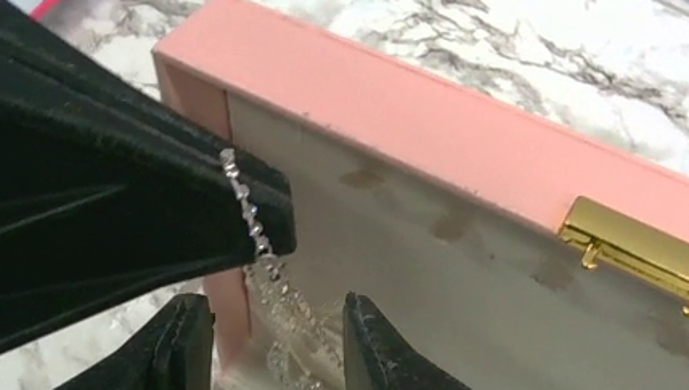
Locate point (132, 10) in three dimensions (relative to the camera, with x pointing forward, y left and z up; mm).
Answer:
(505, 156, 135)

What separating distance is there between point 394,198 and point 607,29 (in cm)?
36.0

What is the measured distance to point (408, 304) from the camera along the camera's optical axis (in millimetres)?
202

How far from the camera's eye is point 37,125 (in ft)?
0.363

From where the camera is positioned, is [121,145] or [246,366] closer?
[121,145]

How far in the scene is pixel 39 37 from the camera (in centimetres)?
12.5

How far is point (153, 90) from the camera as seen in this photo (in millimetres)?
465

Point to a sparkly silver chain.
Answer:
(277,299)

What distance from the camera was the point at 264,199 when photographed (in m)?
0.135

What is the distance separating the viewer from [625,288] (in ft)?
0.482

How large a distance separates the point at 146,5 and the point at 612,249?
455 millimetres

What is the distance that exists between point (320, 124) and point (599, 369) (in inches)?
3.75

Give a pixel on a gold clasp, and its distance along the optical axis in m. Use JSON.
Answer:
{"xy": [657, 257], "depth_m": 0.123}

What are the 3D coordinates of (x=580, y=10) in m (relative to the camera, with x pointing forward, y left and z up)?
(0.480, -0.157, 0.123)

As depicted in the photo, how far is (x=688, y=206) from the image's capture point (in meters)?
0.133

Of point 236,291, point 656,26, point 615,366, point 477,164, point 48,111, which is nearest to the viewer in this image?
point 48,111

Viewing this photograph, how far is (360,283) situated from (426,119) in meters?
0.077

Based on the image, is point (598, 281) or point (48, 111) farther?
point (598, 281)

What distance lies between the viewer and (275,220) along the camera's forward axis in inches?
5.43
